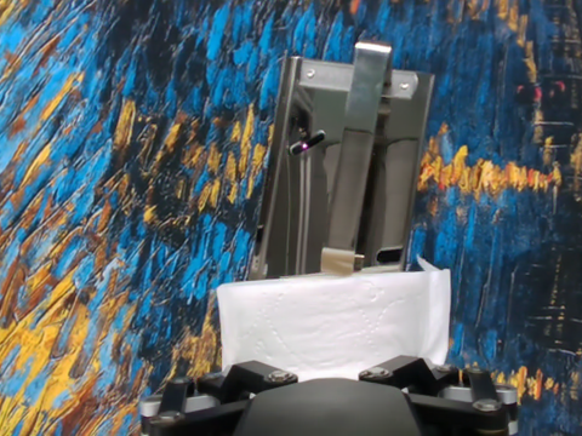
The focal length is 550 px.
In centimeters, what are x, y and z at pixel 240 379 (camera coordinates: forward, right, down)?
(16.4, -1.5, 4.8)

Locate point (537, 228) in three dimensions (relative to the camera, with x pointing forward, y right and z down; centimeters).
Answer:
(36.0, 16.7, 0.7)

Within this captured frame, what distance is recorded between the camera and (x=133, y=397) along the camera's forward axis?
1.222 feet

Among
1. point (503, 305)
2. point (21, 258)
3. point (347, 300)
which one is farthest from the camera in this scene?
point (21, 258)

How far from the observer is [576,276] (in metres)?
0.355

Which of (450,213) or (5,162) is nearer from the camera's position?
(450,213)

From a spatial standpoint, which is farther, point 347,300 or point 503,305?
point 503,305

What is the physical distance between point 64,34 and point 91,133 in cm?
7.2

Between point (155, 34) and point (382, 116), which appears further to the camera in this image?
point (155, 34)

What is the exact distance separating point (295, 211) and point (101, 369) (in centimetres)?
16.7

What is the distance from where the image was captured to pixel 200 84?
0.384 metres

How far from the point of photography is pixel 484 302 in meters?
0.359

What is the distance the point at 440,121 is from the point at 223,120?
0.488 ft

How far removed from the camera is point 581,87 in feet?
1.193

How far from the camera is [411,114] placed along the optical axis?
1.203ft

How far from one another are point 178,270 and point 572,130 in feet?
0.933

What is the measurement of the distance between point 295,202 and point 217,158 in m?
0.062

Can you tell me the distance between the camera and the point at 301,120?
37.4 centimetres

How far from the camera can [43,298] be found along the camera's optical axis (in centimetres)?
38.1

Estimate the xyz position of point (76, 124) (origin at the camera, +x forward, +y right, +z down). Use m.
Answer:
(0.388, -0.145, -0.064)

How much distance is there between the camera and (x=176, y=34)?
38.8 cm

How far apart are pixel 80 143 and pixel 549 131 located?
320 mm

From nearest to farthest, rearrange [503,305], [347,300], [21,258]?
[347,300] → [503,305] → [21,258]
